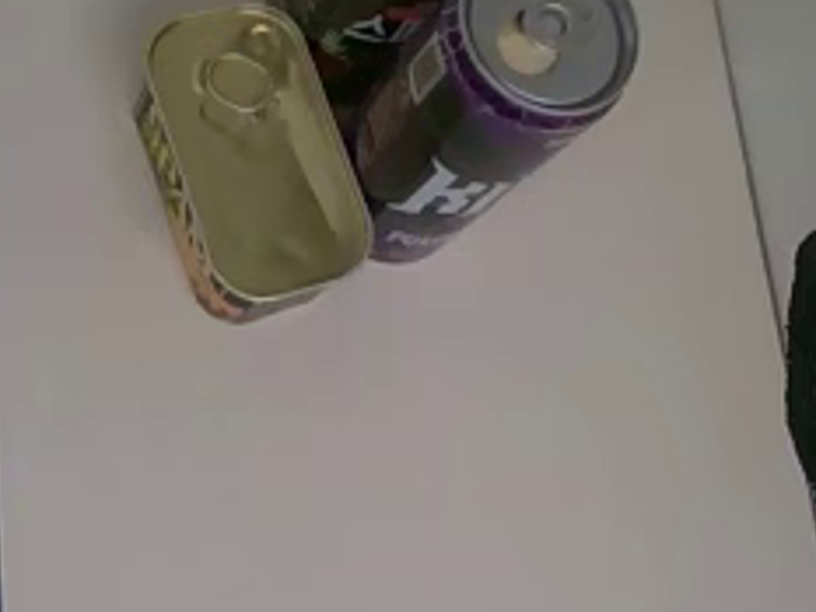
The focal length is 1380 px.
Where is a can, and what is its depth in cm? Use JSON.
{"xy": [527, 54], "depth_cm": 38.1}
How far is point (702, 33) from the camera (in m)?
0.59
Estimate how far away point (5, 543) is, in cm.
43.4
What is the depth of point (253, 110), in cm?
46.0
